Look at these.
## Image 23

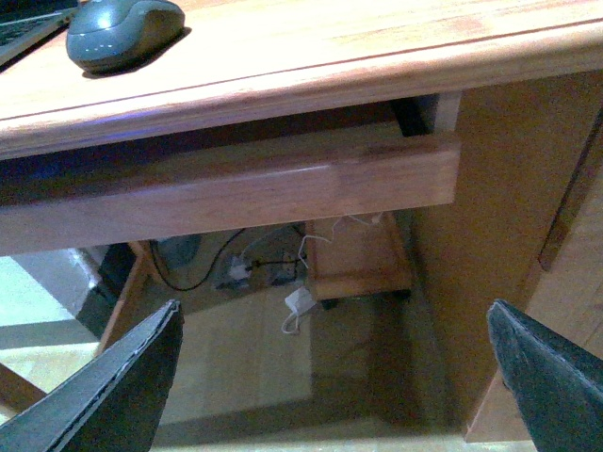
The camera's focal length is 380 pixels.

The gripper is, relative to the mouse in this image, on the right.
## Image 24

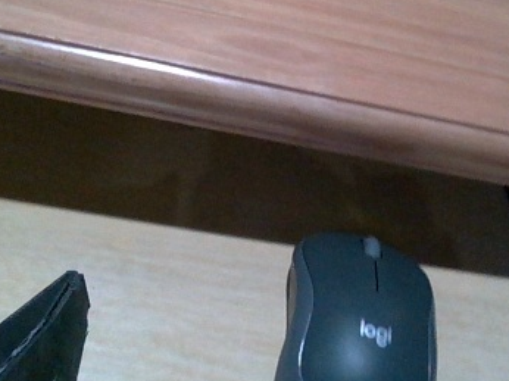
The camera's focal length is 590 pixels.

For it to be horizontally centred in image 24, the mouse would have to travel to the left.
